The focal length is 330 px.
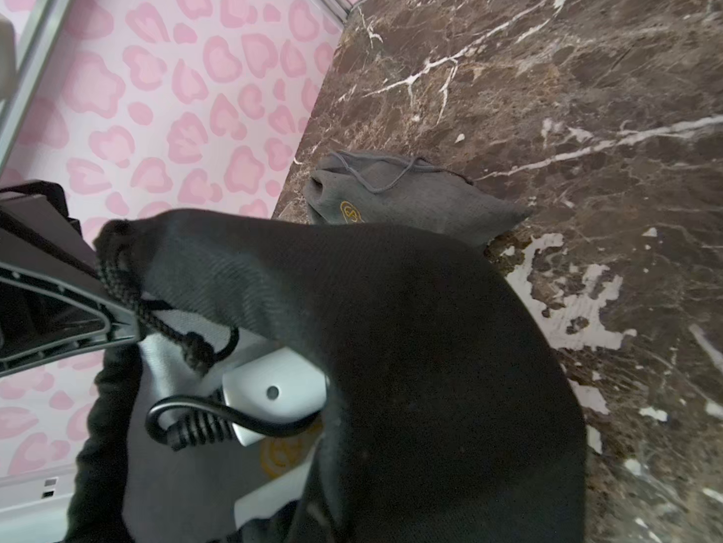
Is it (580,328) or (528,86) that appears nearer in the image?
(580,328)

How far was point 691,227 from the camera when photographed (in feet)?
0.724

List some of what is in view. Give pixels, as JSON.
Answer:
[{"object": "white hair dryer", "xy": [273, 394]}]

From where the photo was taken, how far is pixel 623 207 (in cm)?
24.7

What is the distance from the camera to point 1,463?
506 millimetres

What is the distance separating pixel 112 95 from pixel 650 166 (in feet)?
2.232

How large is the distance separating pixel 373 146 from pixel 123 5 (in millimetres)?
449

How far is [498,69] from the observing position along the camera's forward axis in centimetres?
35.5

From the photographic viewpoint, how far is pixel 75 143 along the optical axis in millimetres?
484

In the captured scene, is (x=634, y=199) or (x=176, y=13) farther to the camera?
(x=176, y=13)

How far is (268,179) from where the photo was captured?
0.691 meters

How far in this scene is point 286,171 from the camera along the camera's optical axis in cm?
71.0

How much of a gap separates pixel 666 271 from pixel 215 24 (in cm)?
70.0

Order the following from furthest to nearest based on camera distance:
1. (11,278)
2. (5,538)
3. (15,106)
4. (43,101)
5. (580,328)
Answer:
1. (43,101)
2. (15,106)
3. (5,538)
4. (580,328)
5. (11,278)

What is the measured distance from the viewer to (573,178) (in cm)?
27.5

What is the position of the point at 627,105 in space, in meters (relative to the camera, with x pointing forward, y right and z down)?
(0.264, 0.197, -0.116)

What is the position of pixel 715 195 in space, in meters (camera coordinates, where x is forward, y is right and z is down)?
(0.218, 0.211, -0.043)

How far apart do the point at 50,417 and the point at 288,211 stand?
0.528 m
